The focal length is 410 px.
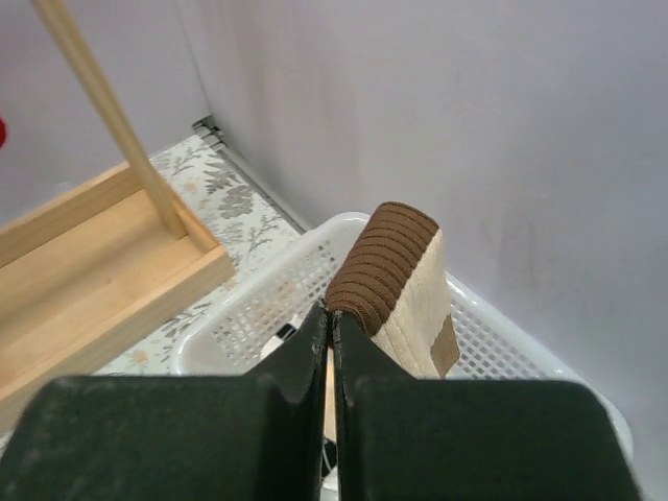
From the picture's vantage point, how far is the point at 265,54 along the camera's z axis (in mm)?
463

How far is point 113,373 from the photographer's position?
19.79 inches

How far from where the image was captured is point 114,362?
0.484m

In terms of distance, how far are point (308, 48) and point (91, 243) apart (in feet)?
1.336

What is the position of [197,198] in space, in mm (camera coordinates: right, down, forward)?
(-208, -86, 623)

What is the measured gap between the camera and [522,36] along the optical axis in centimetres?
22.7

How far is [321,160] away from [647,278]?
13.83 inches

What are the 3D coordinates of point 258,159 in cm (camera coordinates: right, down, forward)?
(-12.4, -15.6, 66.8)

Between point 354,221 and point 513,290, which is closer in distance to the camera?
point 513,290

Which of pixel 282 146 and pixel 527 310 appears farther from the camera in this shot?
pixel 282 146

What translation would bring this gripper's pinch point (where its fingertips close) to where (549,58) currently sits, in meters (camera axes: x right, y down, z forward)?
(0.119, -0.126, 0.073)

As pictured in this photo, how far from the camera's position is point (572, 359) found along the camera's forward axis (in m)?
0.353

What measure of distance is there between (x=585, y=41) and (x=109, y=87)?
39.1 cm

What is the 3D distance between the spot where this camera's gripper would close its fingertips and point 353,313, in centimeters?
2.3

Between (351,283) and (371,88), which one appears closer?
(351,283)

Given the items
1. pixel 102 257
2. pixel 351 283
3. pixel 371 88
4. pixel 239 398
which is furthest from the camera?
pixel 102 257

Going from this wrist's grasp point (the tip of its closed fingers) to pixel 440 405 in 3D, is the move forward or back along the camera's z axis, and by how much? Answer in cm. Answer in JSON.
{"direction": "back", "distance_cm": 11.7}

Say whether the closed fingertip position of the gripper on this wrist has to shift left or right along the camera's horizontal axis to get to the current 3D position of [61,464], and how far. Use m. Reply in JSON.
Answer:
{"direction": "left", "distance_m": 0.019}

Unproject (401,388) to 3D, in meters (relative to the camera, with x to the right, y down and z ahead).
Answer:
(0.005, 0.011, 0.033)

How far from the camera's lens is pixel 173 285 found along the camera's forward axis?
1.575 feet

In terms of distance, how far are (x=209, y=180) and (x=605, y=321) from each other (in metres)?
0.552

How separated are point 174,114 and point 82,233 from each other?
25.0 centimetres

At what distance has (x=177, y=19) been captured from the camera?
1.952ft

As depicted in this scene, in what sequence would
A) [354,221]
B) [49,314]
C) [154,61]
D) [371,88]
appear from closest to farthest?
[371,88], [354,221], [49,314], [154,61]

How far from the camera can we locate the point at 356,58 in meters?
0.347

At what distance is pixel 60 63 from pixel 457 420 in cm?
68.3

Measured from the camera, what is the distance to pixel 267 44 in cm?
44.7
